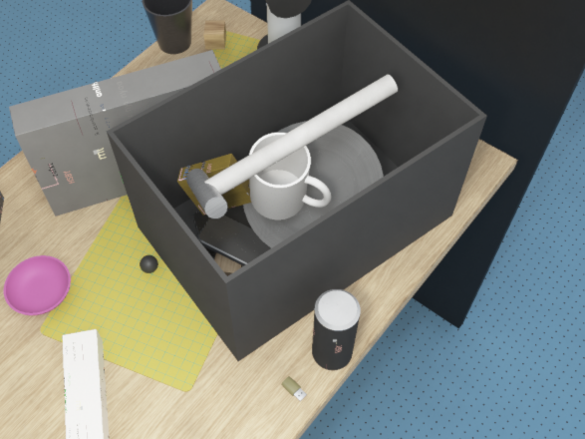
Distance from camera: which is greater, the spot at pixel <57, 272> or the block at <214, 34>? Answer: block at <214, 34>
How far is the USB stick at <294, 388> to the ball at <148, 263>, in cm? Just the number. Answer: 26.4
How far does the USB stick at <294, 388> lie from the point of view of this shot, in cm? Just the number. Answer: 92.2
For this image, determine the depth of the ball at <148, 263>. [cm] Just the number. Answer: 99.9
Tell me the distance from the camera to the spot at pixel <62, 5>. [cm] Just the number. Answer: 250.1
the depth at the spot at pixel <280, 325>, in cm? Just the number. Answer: 95.2
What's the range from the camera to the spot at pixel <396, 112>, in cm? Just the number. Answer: 104.0
